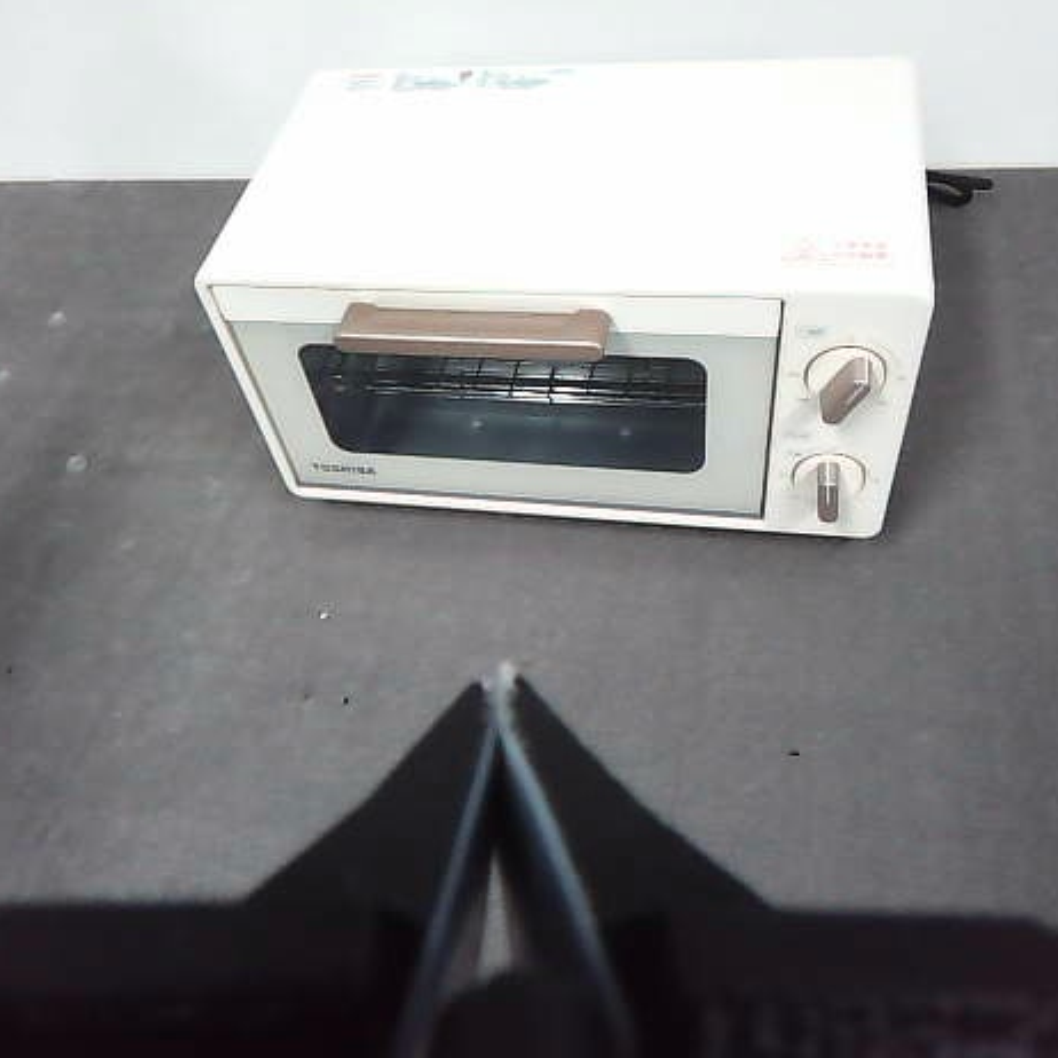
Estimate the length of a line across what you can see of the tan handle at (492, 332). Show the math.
Physical size ≈ 13.1 cm
Edges: (337, 328), (605, 336)
Size in pixels = √((605 - 337)² + (336 - 328)²) = 268 px
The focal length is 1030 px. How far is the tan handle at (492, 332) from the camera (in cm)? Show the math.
Depth = focal length · physical size / size in pixels = 1030 · 13.1 / 268 = 50.3 cm
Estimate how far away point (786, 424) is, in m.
0.524
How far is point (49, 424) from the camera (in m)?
0.760
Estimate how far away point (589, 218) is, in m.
0.513
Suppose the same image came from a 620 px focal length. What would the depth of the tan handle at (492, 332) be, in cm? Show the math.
Depth = focal length · physical size / size in pixels = 620 · 13.1 / 268 = 30.3 cm
